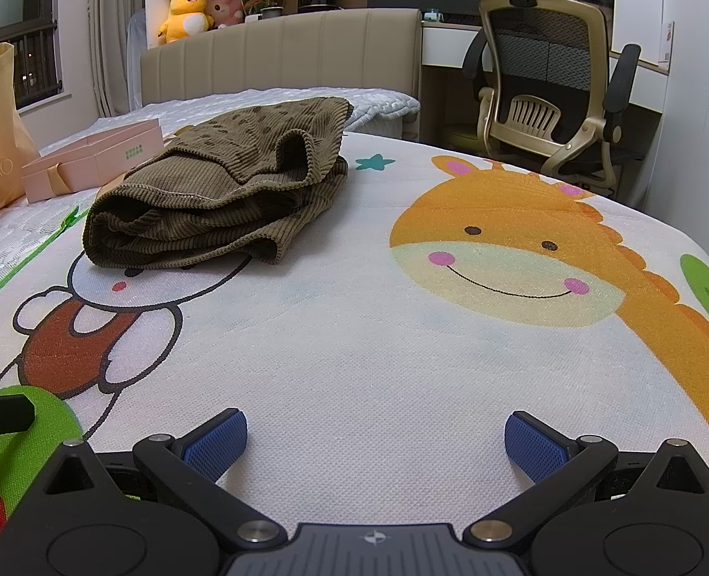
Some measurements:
Seen from the camera, which is farther off, point [568, 397] or point [436, 76]?
Answer:
point [436, 76]
Check whether point [582, 363] lies at a greater depth than the bed headboard seen at [285, 52].
Answer:
no
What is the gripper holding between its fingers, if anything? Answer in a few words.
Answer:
Nothing, it's empty
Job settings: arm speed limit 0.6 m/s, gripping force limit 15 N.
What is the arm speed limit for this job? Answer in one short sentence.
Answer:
The arm speed limit is 0.6 m/s.
Camera distance of the office chair seen at [551, 90]?
Answer:
39.2 in
Let me know the depth of point [162, 35].
Answer:
61.1 in
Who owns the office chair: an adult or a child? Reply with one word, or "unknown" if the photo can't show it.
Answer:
Unknown
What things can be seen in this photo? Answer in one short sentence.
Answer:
A folded brown corduroy garment, a cartoon-print surface, a pink box, a bed, an office chair, plush toys and a gripper are in view.
